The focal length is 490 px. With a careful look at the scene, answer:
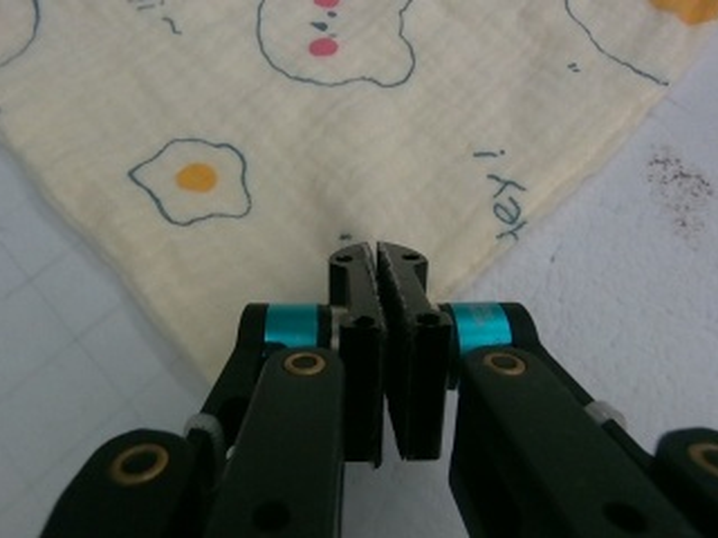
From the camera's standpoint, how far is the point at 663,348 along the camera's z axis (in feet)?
0.385

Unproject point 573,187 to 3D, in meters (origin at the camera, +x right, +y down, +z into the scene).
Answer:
(0.056, -0.022, 0.133)

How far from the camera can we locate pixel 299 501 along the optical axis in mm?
46

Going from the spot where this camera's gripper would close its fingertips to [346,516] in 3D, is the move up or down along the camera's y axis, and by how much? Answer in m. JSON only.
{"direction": "down", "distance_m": 0.043}

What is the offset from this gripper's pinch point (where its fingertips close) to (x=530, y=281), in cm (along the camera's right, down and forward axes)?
(4.1, -0.3, 0.8)

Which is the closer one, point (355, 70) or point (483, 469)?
point (483, 469)

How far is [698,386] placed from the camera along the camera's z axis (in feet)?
0.375

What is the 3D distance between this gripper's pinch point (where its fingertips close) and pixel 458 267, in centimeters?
2.6

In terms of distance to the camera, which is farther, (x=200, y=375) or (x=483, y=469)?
(x=200, y=375)

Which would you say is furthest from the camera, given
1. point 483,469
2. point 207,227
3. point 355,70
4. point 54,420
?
point 355,70

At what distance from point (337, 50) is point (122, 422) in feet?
0.382

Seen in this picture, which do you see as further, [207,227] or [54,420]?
[207,227]

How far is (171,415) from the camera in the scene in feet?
0.329

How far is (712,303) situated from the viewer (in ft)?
0.404

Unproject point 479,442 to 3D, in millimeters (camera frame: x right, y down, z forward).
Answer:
(16, 23, 66)

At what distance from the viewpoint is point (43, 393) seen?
99 mm

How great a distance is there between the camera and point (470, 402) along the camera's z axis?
6.8 centimetres

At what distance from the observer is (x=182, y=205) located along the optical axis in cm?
12.0

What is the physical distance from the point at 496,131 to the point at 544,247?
1.43 inches

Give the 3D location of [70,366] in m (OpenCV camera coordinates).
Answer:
(-0.063, 0.021, 0.102)

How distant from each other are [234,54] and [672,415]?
14.5 centimetres

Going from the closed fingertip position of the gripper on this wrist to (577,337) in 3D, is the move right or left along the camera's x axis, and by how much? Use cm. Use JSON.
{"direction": "right", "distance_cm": 5.0}

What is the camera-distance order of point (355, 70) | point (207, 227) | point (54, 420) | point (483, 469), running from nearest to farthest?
point (483, 469), point (54, 420), point (207, 227), point (355, 70)

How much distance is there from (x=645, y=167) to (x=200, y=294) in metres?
0.122

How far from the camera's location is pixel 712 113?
0.148m

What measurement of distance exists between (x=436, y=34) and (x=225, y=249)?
9.4 centimetres
